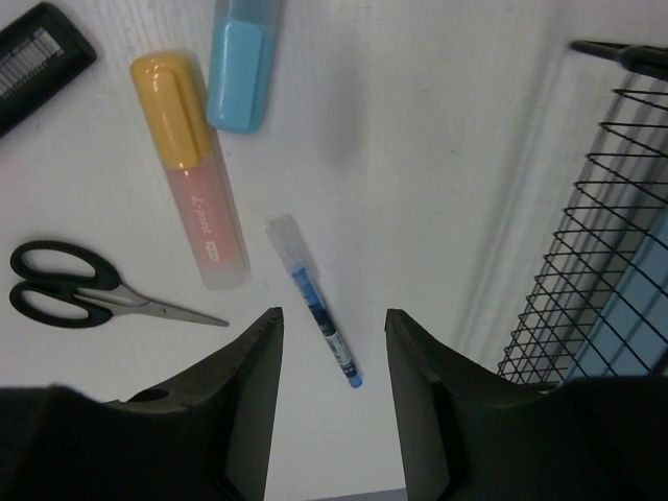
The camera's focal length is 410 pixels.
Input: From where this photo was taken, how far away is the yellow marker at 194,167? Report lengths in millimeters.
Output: 185 mm.
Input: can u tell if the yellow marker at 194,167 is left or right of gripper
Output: Left.
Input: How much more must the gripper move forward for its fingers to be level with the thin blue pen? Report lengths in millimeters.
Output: 59 mm.
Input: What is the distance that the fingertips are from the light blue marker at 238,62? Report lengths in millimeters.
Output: 106 mm.
